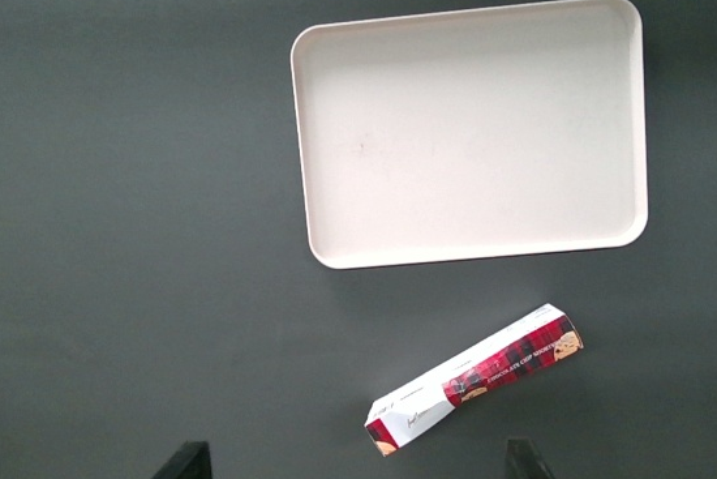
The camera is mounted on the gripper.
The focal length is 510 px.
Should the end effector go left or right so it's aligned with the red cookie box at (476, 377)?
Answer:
right
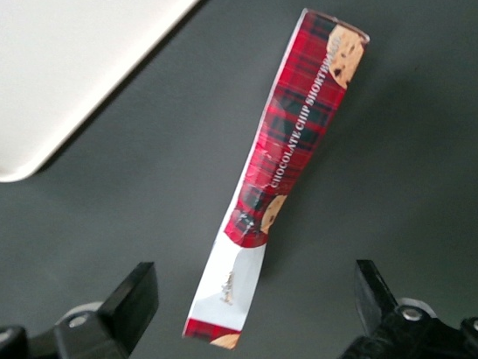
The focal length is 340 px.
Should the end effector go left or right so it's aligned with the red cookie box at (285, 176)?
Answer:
right
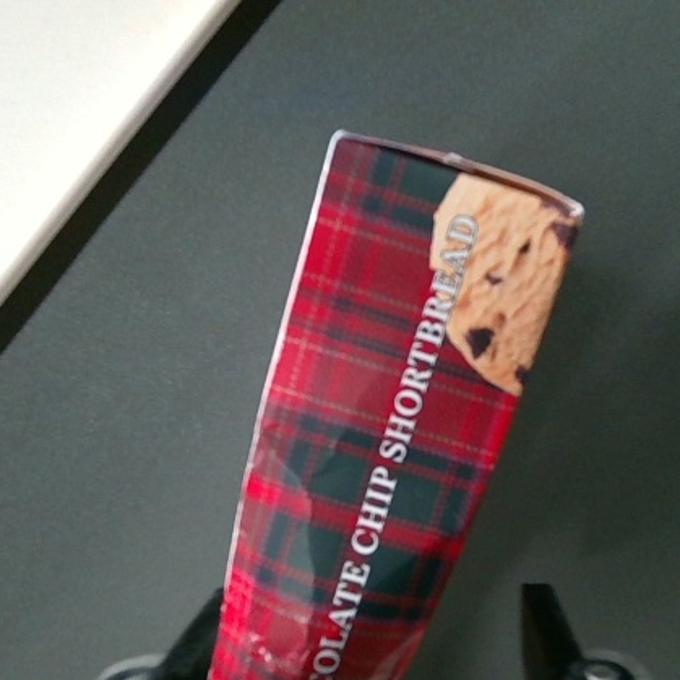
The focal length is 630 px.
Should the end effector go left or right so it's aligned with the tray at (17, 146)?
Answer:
left
